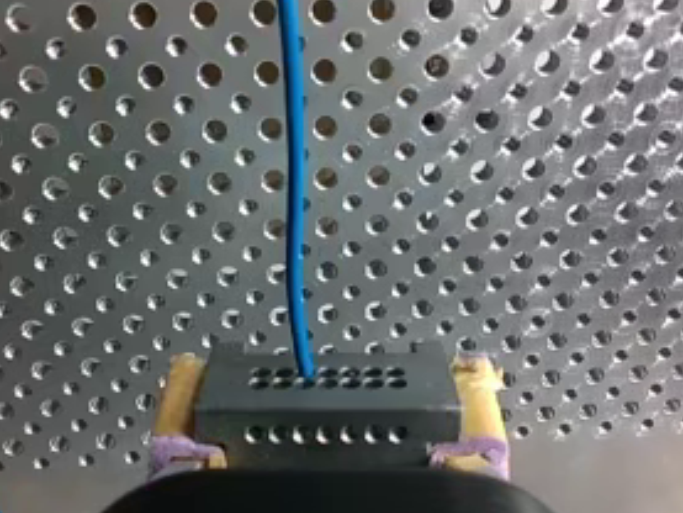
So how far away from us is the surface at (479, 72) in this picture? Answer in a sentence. Seen from the camera, the surface at (479, 72) lies at a depth of 26.8 centimetres.
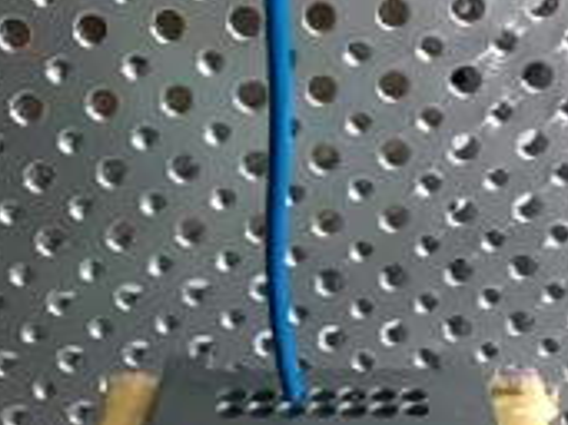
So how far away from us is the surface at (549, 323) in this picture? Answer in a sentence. Seen from the camera, the surface at (549, 323) lies at a depth of 31.1 centimetres.
